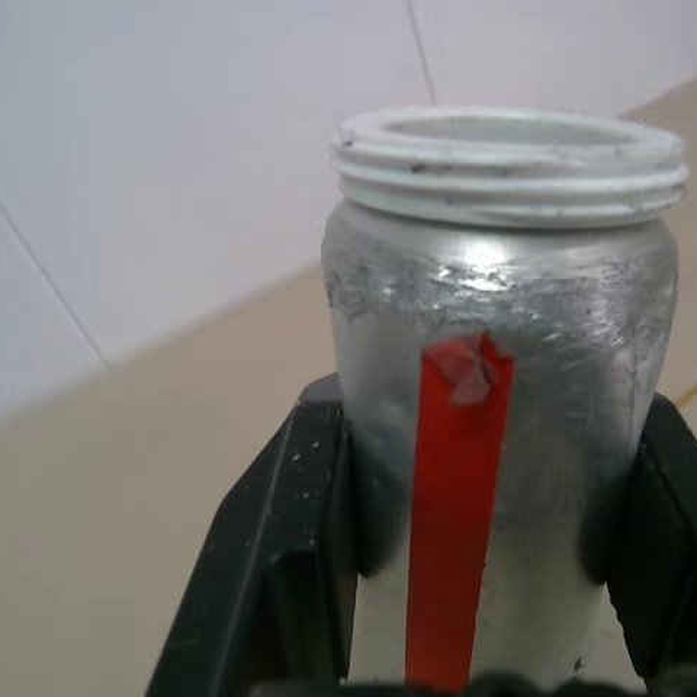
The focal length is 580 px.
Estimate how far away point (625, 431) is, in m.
0.07
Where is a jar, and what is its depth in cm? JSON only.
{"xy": [501, 362], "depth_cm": 5.8}
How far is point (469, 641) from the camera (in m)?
0.07
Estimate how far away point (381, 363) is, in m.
0.06
